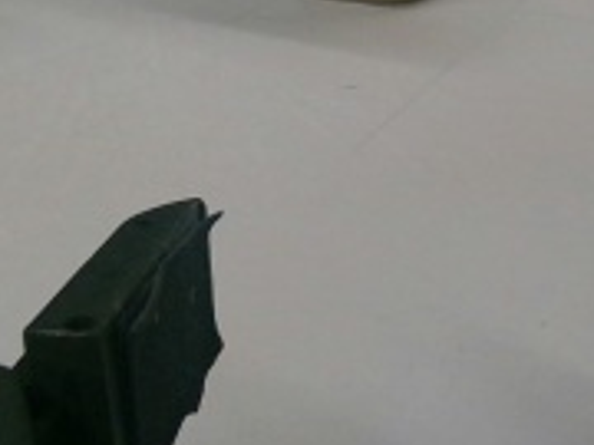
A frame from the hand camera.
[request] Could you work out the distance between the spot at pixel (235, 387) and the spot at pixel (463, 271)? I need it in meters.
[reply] Roughly 0.068 m in a straight line.
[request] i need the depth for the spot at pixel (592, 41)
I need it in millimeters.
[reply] I'd estimate 287 mm.
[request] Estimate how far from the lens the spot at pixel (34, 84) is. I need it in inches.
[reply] Roughly 12.8 in from the viewpoint.
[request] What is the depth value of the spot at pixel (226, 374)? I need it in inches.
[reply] The spot at pixel (226, 374) sits about 6.9 in away.
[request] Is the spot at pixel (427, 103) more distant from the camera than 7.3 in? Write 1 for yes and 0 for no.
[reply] 1
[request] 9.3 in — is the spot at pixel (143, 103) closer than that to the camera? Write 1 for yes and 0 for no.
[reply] 0
